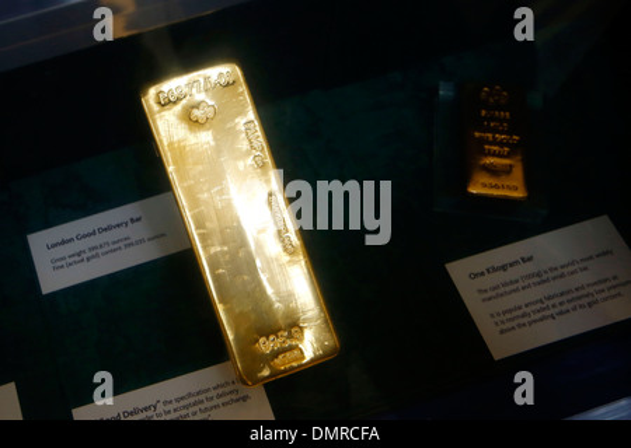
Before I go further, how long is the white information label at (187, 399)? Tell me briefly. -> The maximum extent of the white information label at (187, 399) is roughly 15.0 centimeters.
